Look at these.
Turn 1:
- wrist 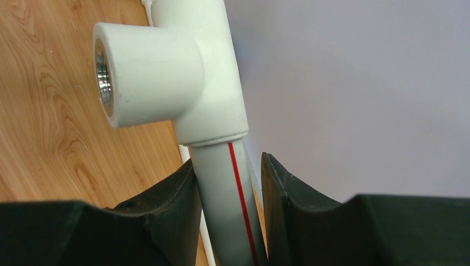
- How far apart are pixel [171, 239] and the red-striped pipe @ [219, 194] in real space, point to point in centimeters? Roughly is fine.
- 4 cm.
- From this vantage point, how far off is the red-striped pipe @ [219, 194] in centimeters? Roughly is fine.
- 10 cm.
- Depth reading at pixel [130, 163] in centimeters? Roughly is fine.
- 45 cm.
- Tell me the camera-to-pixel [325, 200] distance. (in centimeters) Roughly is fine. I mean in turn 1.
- 8 cm.
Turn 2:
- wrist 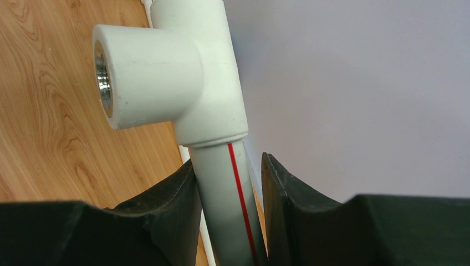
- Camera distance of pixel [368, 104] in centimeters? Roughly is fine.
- 41 cm.
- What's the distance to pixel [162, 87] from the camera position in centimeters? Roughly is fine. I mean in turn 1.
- 8 cm.
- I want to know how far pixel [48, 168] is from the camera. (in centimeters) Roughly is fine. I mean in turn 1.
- 37 cm.
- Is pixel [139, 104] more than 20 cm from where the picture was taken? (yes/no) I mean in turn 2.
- No.
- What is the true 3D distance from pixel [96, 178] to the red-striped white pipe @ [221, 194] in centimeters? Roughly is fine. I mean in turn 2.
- 39 cm.
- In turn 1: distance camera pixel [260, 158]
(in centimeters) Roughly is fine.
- 63 cm.
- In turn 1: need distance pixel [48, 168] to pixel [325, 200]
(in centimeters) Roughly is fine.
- 43 cm.
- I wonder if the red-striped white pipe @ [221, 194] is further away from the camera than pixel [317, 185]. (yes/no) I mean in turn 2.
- No.
